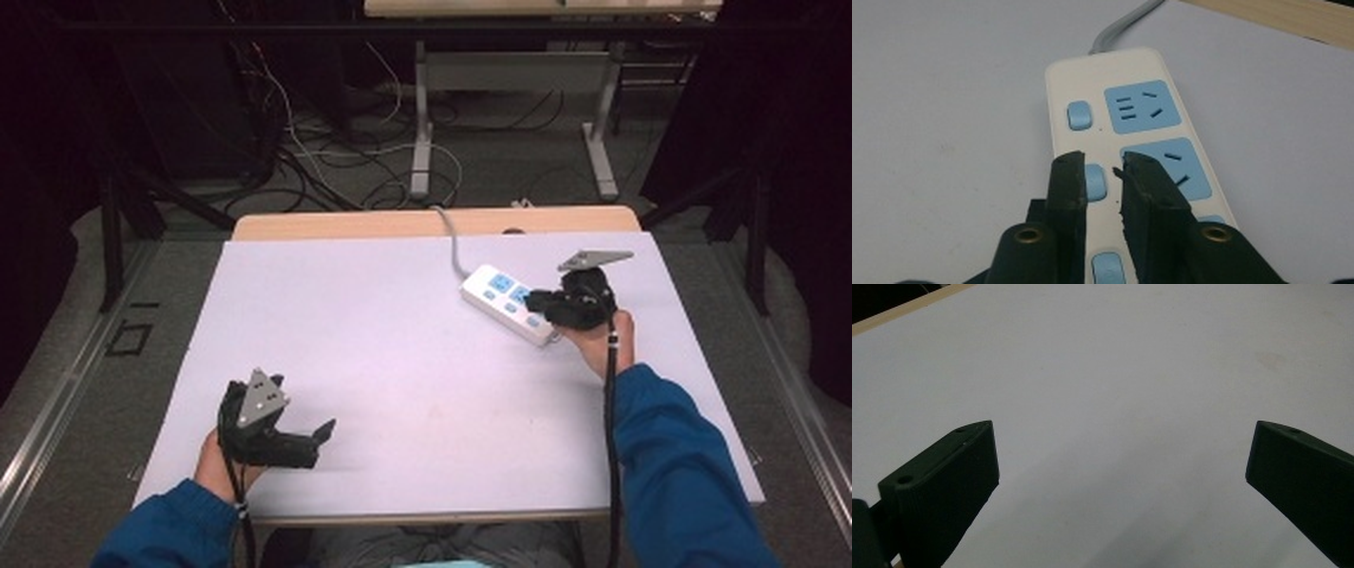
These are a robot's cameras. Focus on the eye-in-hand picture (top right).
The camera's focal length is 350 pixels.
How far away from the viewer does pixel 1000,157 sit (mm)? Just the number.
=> 203
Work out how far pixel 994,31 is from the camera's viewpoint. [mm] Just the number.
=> 286
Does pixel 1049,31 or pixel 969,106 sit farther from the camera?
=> pixel 1049,31
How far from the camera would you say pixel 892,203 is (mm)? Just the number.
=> 184
